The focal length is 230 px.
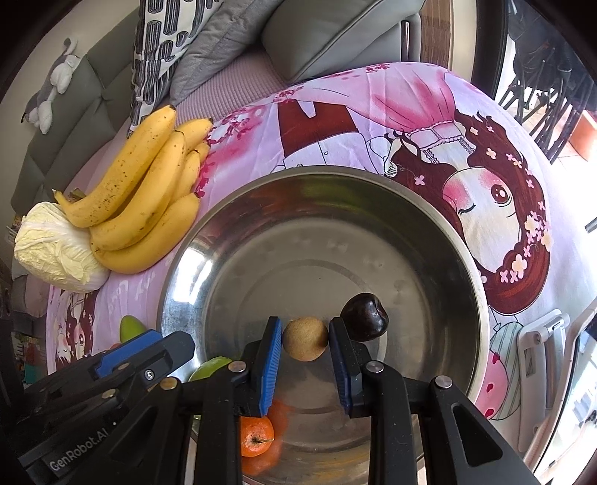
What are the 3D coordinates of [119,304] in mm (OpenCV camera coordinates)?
(-236, 54, 223)

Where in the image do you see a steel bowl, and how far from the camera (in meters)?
(335, 175), 0.149 meters

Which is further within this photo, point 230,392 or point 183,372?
point 183,372

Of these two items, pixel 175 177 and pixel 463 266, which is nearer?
pixel 463 266

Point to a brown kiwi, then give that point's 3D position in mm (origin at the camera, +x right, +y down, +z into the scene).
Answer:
(305, 338), at (1, 40, 116)

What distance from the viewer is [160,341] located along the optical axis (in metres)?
0.103

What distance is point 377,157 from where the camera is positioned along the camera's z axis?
183 mm

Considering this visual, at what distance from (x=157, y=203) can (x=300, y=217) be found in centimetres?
14.4

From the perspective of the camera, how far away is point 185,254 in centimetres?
17.1

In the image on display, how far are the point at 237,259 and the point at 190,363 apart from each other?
0.323 feet

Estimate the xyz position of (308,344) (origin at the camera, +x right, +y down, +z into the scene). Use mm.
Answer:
(3, 43, 115)

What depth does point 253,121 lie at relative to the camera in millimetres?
255

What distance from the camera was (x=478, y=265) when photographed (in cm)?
13.0

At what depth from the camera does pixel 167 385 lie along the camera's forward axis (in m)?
0.064

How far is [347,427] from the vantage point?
0.129 meters

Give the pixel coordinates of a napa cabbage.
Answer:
[55, 246]

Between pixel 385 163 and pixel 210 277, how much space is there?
0.181 m

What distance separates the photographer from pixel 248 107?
27.9cm

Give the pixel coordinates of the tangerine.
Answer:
[257, 436]

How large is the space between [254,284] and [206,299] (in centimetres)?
4.7

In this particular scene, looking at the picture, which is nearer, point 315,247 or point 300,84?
point 315,247

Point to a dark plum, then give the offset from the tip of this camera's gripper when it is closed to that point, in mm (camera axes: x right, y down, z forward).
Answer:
(365,316), offset (35, -5, -2)
